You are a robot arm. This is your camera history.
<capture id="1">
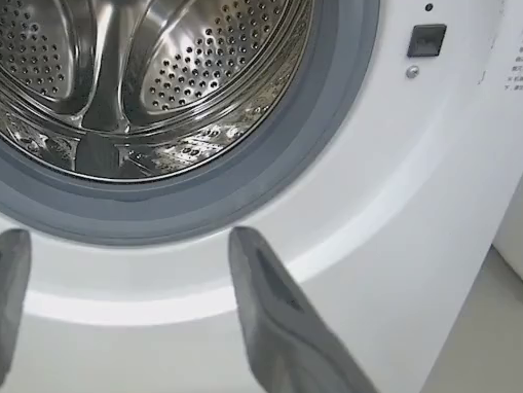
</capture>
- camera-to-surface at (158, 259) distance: 45cm
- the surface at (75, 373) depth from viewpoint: 48cm
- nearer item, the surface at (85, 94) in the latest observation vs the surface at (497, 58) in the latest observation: The surface at (497, 58) in the latest observation
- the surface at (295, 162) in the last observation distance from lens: 41cm
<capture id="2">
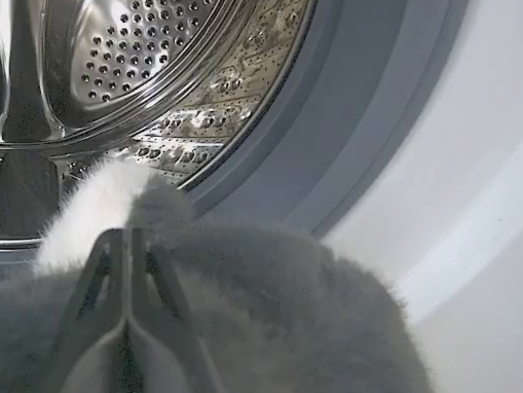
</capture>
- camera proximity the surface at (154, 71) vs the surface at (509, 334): The surface at (509, 334)
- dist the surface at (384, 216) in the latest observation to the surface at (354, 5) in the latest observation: 10cm
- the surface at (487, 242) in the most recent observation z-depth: 28cm
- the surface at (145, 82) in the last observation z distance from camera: 59cm
